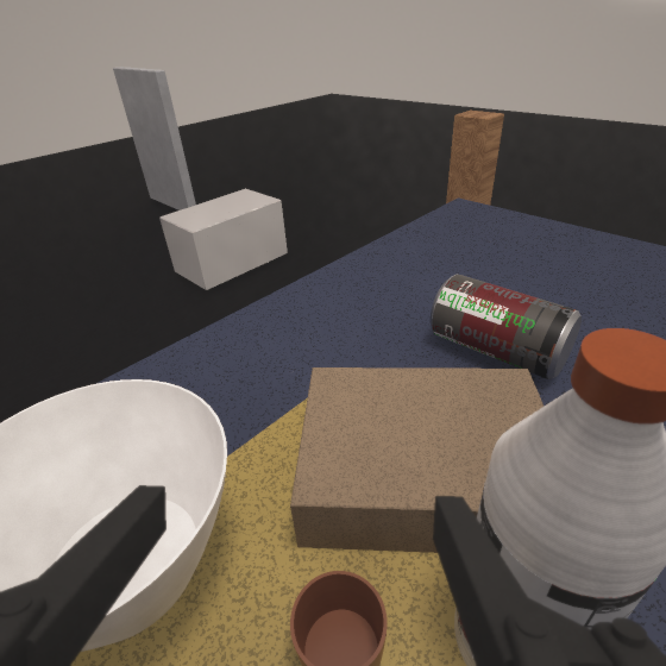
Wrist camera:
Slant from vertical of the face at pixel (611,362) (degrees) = 90
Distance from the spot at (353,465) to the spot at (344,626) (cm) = 8.8
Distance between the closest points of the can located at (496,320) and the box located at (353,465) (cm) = 3.4
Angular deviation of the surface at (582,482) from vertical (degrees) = 27
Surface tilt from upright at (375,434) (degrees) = 90
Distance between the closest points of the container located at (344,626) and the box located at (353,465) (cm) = 3.3
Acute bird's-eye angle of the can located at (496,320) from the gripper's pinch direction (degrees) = 39
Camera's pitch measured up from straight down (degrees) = 54
